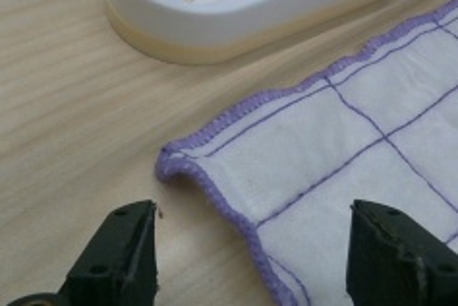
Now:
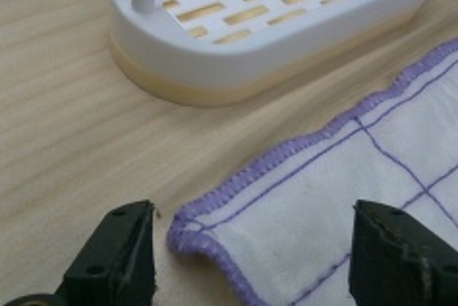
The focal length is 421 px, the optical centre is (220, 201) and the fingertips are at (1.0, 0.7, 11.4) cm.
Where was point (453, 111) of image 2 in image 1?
[414, 74]
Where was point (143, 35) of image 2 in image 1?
out of view
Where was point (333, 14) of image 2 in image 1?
out of view
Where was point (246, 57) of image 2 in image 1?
[226, 17]
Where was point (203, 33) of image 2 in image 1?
[190, 1]
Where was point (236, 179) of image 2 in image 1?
[217, 122]
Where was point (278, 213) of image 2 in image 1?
[252, 148]
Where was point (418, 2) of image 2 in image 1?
out of view
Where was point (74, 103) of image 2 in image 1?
[74, 59]
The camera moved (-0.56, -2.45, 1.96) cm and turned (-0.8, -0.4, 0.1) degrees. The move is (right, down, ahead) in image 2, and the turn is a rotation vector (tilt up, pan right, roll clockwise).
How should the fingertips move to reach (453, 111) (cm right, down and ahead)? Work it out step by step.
Match in image 1: (414, 74)
Lens distortion: small
With the camera's turn undone = (414, 74) rotated by (0.8, 0.4, -0.1) degrees = (418, 67)
Parallax in y = 67 − 111 = -44 px
Pixels from centre = 67 − 201 = -134 px
Depth = (focal length × move down − pixels from centre × move ahead) / parallax = (421 × (-2.45) − (-134) × 1.96) / (-44) = (-1031.45 − (-262.64)) / (-44) = -768.81 / (-44) = 17.5 cm
Right of the camera = (x − centre x) × depth / focal length = (453 − 220) × 17.5 / 421 = 9.7 cm
Down from the camera = (y − centre y) × depth / focal length = (111 − 201) × 17.5 / 421 = -3.7 cm
Offset = (right, down, depth) − fingertips = (9.7, -3.7, 17.5) − (1.0, 0.7, 11.4) = (8.7, -4.4, 6.1) cm
Between the fingers? no
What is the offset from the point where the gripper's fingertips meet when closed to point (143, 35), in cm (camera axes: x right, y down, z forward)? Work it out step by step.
Match in image 1: out of view, so can't triangulate
Depth ≈ 13.2 cm
Right of the camera = (x − centre x) × depth / focal length = (143 − 220) × 13.2 / 421 = -2.4 cm
Down from the camera = (y − centre y) × depth / focal length = (35 − 201) × 13.2 / 421 = -5.2 cm
Offset = (right, down, depth) − fingertips = (-2.4, -5.2, 13.2) − (1.0, 0.7, 11.4) = (-3.4, -5.9, 1.8) cm
Between the fingers? no
